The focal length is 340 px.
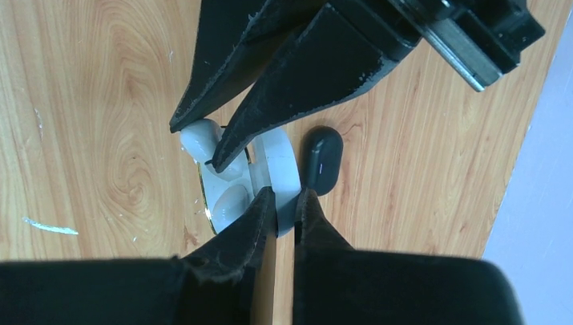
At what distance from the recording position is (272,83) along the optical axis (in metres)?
0.093

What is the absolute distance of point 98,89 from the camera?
0.220 m

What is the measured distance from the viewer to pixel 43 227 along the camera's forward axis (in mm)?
238

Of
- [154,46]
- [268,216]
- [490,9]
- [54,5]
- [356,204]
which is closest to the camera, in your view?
[490,9]

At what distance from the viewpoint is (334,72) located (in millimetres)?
81

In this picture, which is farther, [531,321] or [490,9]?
[531,321]

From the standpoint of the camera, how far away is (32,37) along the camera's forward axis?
193 mm

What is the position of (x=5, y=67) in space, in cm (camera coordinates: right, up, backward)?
(-15.7, 5.3, -19.3)

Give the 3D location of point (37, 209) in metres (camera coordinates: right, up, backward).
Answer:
(-0.165, -0.031, -0.231)

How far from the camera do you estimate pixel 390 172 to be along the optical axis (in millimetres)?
389

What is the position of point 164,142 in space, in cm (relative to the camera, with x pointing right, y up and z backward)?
(-8.9, 1.5, -25.4)

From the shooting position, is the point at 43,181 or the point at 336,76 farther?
the point at 43,181

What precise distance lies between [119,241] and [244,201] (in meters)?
0.170

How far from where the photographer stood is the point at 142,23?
21.5cm

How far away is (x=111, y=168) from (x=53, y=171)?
0.034 meters

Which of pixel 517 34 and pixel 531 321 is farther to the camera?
pixel 531 321

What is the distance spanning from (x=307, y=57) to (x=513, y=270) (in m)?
0.635

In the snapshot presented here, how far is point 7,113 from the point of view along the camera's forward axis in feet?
0.664

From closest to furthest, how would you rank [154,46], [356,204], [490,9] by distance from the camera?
[490,9]
[154,46]
[356,204]

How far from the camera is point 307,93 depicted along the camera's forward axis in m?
0.089

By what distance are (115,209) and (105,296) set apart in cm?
25.1

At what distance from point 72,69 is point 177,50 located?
6.3cm

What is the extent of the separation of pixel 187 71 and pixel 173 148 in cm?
5.9
